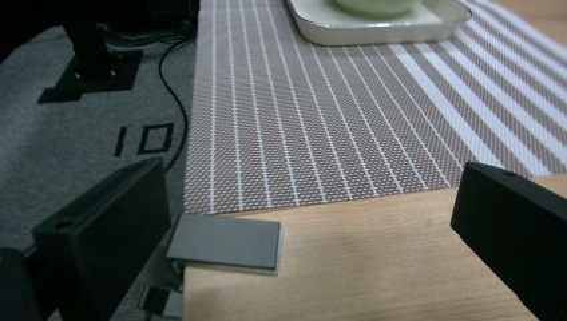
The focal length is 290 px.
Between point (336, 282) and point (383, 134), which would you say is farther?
point (383, 134)

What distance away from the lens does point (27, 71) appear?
1279 mm

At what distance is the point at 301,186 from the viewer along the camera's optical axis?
0.141 metres

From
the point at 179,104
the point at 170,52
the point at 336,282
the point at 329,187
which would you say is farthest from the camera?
the point at 170,52

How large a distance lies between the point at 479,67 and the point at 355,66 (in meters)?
0.096

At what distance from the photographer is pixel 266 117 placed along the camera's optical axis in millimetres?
175

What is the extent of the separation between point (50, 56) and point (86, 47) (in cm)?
38.8

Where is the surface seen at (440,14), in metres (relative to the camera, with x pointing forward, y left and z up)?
(0.268, -0.146, 0.137)

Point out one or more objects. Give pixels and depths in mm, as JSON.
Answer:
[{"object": "striped placemat", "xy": [321, 100], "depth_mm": 186}, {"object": "small grey plate", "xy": [223, 242], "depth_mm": 118}, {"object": "white tray", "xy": [373, 26], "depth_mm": 218}]

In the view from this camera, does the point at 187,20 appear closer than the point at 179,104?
No

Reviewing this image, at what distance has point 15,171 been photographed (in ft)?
3.015

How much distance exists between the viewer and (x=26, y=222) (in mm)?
799

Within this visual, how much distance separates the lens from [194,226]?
12.2 centimetres

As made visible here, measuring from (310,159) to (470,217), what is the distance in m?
0.081

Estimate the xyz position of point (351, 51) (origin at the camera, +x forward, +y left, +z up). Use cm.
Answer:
(22.8, -5.3, 8.6)

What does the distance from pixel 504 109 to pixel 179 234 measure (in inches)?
8.15

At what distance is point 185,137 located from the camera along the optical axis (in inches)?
41.13

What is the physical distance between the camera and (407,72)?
0.210 m
